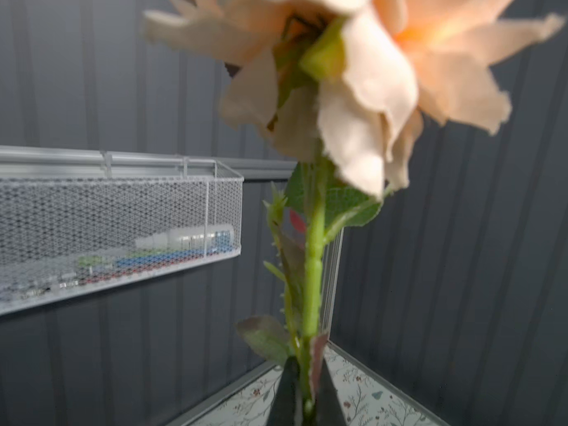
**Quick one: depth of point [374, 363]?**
Roughly 72.8 centimetres from the viewpoint.

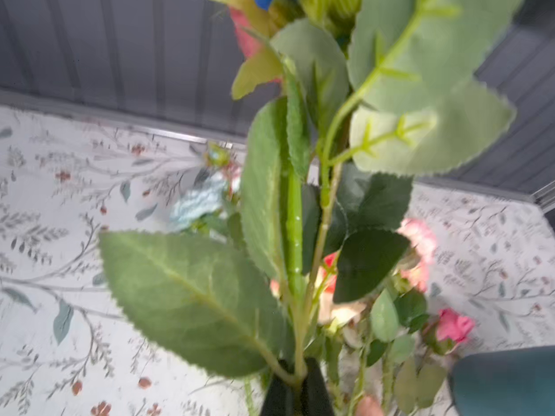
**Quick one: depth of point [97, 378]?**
Roughly 29.7 centimetres from the viewpoint.

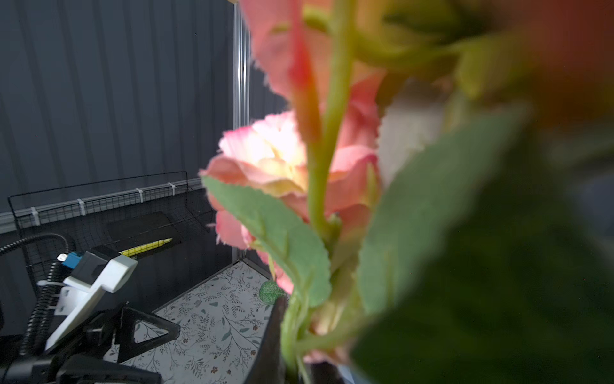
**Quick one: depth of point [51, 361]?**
Roughly 19.3 centimetres from the viewpoint.

